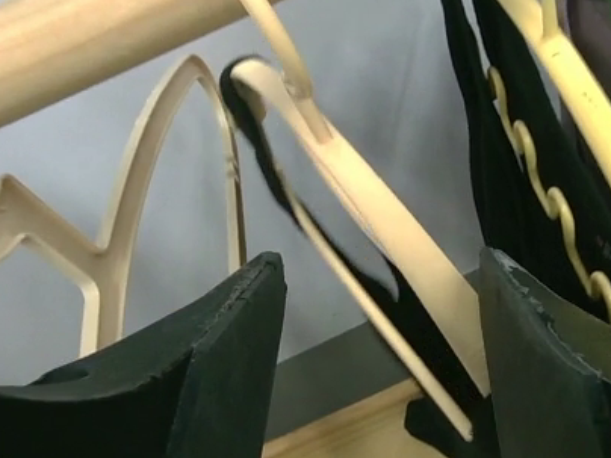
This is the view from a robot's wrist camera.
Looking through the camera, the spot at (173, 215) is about 531 millimetres away.
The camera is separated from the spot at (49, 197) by 486 millimetres.
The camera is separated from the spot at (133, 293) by 590 millimetres.
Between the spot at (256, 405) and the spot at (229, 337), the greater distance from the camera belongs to the spot at (256, 405).
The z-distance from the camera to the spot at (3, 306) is 559 millimetres.
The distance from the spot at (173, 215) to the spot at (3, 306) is 173 millimetres.
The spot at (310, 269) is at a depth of 634 millimetres.
